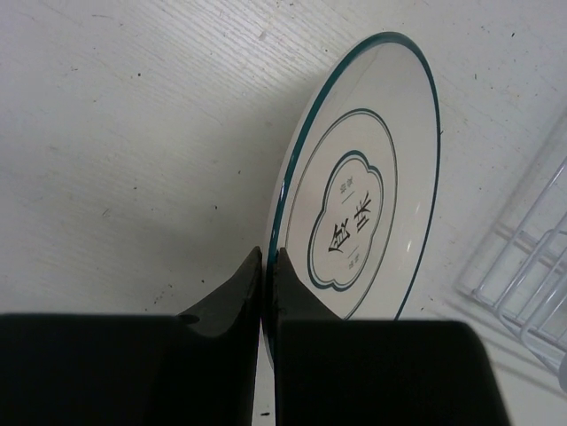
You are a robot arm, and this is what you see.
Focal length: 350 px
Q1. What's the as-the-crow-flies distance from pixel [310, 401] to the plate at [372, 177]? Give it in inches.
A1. 6.9 in

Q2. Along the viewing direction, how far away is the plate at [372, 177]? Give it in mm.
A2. 194 mm

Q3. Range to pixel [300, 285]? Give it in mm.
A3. 102 mm

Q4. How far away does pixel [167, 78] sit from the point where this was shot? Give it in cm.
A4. 21.4 cm

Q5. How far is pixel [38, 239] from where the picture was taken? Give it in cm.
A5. 22.2 cm

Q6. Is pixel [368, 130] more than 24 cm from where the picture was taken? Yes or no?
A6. no

